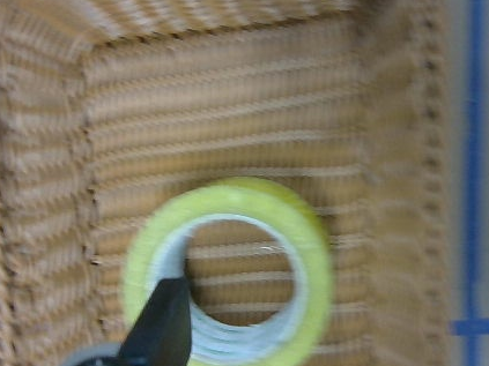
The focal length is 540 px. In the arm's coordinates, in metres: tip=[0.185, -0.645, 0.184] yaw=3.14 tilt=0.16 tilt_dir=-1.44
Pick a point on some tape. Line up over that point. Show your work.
Tape: pixel (235, 357)
Spot straight below the gripper: (344, 209)
Error right in the picture ~ -0.060 m
Error up in the picture ~ -0.074 m
Picture right, in the arm's axes = (cos(yaw), sin(yaw)) = (cos(3.14), sin(3.14)) = (-1.000, 0.002)
Picture up, in the arm's axes = (-sin(yaw), cos(yaw)) = (-0.002, -1.000)
Move = error right * picture right + error up * picture up = -0.060 * (-1.000, 0.002) + (-0.074) * (-0.002, -1.000) = (0.060, 0.074) m
New position = tip + move = (0.185, -0.645) + (0.060, 0.074) = (0.245, -0.571) m
Distance to move = sqrt(0.060**2 + 0.074**2) = 0.095 m
Lined up already (within 0.02 m)? 0.095 >= 0.02, so no
